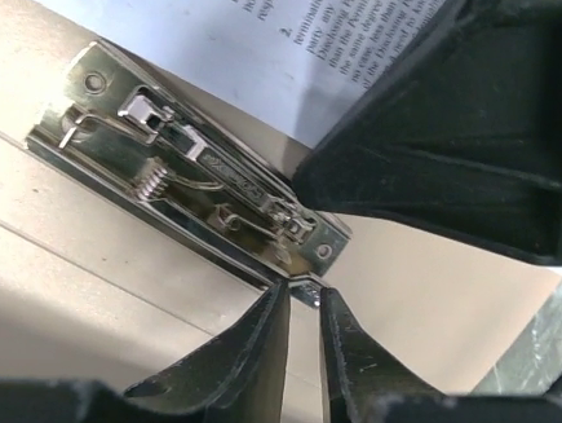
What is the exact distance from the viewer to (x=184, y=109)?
0.145 metres

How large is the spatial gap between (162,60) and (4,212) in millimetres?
58

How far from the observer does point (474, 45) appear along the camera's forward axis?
103 mm

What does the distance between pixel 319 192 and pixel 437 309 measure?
0.085 metres

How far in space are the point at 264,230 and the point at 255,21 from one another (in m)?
0.062

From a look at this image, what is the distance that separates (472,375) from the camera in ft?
0.718

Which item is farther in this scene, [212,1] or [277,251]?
[277,251]

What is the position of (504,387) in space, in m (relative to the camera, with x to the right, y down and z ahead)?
(0.109, 0.085, 0.233)

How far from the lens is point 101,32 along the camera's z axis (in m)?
0.134

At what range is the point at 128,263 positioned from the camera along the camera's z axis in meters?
0.154

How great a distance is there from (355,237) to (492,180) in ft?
0.200

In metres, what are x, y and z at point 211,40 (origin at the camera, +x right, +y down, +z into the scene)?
(-0.019, -0.046, 0.142)

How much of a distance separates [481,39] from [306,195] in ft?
0.226

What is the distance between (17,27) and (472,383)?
21.5 centimetres

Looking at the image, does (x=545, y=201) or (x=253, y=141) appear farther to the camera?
(x=253, y=141)

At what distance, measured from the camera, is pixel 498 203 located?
128 millimetres

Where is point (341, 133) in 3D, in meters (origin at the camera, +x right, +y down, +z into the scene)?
(0.016, -0.021, 0.135)

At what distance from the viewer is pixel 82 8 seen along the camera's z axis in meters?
0.131

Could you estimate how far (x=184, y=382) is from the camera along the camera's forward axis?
7.8cm

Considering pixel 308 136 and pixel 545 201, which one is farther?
pixel 308 136

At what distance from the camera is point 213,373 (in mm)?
83

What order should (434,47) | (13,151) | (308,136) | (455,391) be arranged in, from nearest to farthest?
(434,47) < (13,151) < (308,136) < (455,391)

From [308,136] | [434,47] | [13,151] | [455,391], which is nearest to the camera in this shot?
[434,47]
